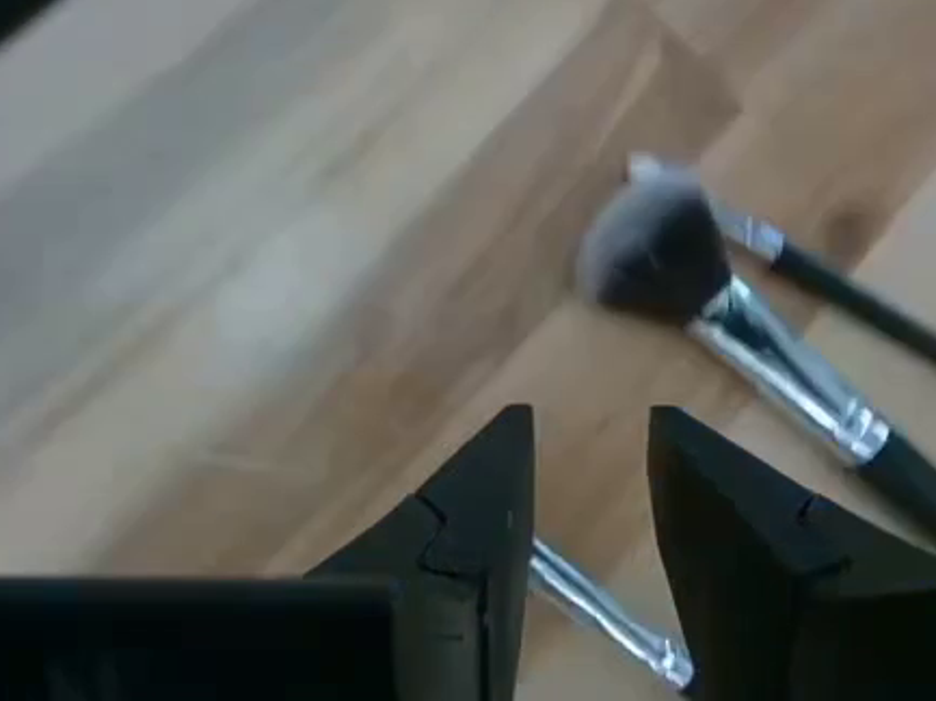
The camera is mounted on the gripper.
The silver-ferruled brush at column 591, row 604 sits 2 inches from the gripper's fingertips.
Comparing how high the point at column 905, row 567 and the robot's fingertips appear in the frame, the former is lower.
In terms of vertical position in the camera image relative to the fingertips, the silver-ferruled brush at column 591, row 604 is further down.
